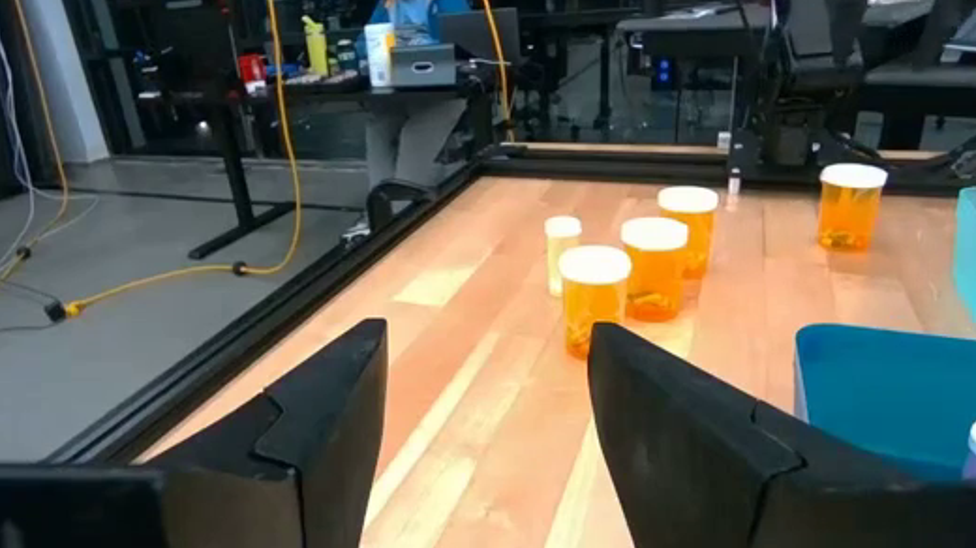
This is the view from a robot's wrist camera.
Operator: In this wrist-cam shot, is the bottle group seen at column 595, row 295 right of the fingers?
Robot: yes
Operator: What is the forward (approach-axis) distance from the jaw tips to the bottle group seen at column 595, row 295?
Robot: approximately 9.9 inches
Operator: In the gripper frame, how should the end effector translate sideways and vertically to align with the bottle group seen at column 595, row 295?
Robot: right: 3.5 inches, down: 4.1 inches
